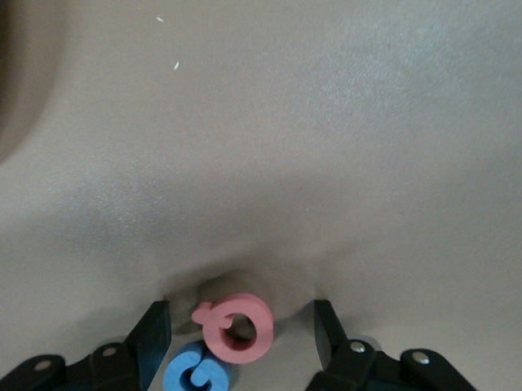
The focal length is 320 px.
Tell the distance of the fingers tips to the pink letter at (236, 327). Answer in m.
0.013 m
